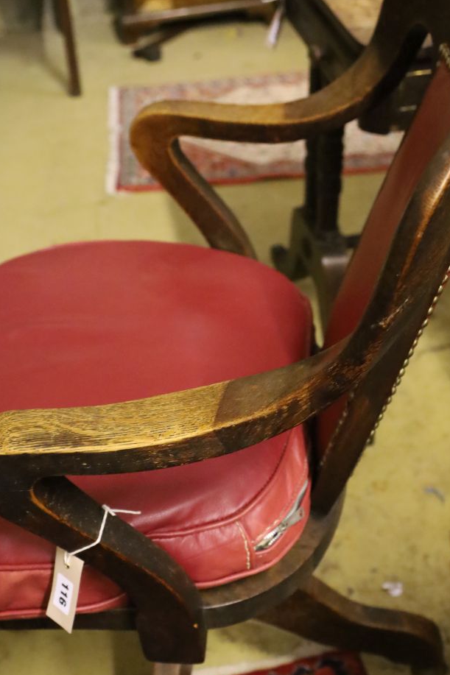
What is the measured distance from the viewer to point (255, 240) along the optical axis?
6.91 feet

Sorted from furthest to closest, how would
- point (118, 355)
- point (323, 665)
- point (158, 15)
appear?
point (158, 15), point (323, 665), point (118, 355)

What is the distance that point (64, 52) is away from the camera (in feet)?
10.3

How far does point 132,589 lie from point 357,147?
195cm

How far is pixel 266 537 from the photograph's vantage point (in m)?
0.79

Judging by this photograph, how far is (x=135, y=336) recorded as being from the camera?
95 cm

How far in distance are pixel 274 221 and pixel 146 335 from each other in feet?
4.19

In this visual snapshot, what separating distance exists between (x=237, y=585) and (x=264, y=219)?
1485mm

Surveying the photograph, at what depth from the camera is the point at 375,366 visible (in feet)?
2.37

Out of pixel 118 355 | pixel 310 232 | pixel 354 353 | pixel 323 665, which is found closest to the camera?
pixel 354 353

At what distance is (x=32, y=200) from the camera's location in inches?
91.5

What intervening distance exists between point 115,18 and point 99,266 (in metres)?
2.57

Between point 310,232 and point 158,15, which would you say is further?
point 158,15

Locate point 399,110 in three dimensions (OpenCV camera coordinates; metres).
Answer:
(0.24, -0.31, 1.14)

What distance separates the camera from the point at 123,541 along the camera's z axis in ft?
2.34

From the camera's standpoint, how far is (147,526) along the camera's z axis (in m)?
0.77

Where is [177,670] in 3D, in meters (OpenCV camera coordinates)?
(-0.06, 0.44, 1.04)

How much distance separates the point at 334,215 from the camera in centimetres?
160

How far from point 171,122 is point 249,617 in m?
0.63

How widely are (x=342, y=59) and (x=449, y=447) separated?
28.1 inches

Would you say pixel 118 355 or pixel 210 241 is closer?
pixel 118 355

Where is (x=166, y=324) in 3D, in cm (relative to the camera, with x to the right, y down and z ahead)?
(-7, -1, 97)

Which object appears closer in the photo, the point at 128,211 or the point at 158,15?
the point at 128,211
